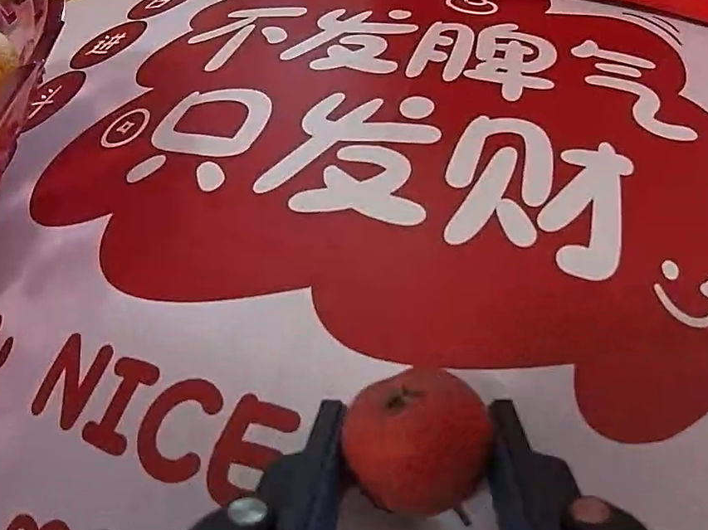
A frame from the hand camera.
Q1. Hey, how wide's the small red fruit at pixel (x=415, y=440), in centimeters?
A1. Maybe 3.0cm.

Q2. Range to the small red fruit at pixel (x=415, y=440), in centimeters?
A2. Estimated at 9.5cm.

